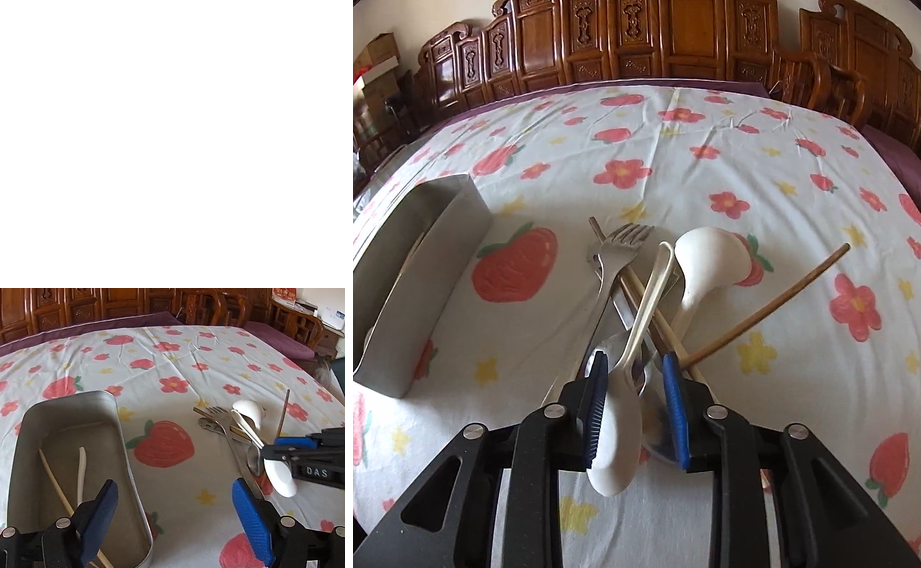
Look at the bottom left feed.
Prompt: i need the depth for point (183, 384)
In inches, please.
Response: 14.3 inches.

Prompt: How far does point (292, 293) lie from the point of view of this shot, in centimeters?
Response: 124.3 centimeters.

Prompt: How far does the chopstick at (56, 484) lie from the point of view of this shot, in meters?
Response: 0.191 meters.

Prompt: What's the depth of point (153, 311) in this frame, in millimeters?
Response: 1120 millimeters.

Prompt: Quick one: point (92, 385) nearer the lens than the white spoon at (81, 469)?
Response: No.

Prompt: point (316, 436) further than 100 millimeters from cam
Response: Yes.

